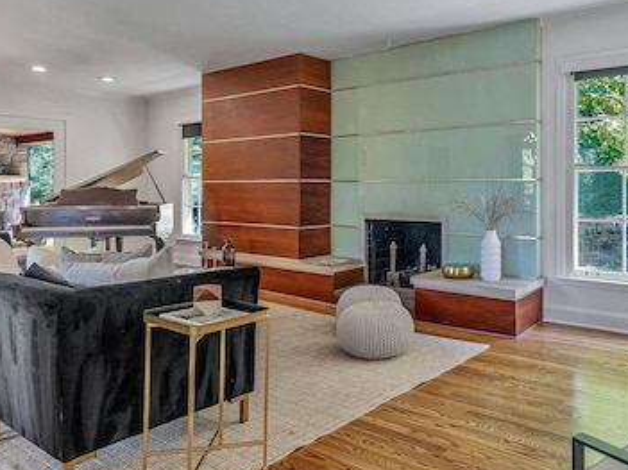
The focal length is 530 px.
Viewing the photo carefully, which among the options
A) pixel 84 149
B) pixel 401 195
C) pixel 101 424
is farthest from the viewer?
pixel 84 149

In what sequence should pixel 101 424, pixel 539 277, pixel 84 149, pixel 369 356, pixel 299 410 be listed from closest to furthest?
pixel 101 424 → pixel 299 410 → pixel 369 356 → pixel 539 277 → pixel 84 149

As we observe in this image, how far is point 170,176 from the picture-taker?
8.48 m

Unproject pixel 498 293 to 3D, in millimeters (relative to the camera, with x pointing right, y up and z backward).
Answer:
(1448, -465, -3997)

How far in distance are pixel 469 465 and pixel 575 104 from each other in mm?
3147

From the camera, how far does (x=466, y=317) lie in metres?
4.22

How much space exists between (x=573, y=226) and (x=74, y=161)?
690cm

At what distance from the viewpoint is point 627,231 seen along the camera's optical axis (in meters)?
3.87

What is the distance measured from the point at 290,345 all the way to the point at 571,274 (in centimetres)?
233

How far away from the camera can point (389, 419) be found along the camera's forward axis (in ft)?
8.75

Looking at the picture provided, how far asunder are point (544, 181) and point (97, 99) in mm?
6725

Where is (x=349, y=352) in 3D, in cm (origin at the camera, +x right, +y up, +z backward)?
(26, -79, -363)

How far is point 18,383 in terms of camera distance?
7.43 ft

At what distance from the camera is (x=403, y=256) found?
547 cm

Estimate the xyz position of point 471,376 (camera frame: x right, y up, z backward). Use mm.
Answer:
(976, -870, -3187)

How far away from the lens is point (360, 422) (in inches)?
104

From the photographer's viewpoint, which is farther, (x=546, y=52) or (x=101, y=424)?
(x=546, y=52)

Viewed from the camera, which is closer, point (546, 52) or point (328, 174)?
point (546, 52)

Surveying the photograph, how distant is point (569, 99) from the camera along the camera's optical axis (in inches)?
159

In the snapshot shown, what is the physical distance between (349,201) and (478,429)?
3.63 metres

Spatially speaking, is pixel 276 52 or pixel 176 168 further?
pixel 176 168

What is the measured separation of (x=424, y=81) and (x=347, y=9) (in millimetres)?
1165

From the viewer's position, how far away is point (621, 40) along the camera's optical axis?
370cm
